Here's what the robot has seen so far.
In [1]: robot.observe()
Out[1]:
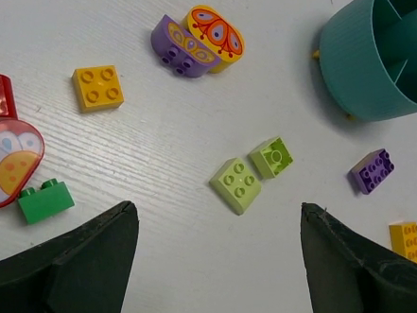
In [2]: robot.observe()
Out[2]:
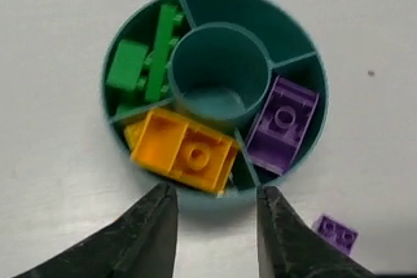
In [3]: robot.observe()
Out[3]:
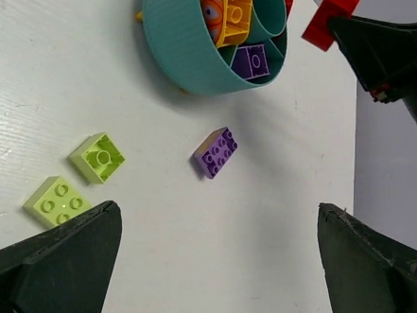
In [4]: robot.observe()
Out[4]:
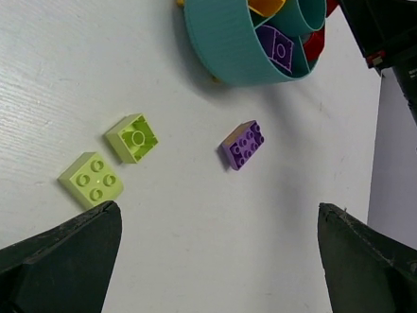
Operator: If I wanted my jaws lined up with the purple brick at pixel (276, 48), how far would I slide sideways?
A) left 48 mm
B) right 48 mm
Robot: B
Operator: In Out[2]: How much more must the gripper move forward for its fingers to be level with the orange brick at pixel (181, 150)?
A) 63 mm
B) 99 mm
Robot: B
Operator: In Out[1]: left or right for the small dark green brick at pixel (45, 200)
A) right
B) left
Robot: B
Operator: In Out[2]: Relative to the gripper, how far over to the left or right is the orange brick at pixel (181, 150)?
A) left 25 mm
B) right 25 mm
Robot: A
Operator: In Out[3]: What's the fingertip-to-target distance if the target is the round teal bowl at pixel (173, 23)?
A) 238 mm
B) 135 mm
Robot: A
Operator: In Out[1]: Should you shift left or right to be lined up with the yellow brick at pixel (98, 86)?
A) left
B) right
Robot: A
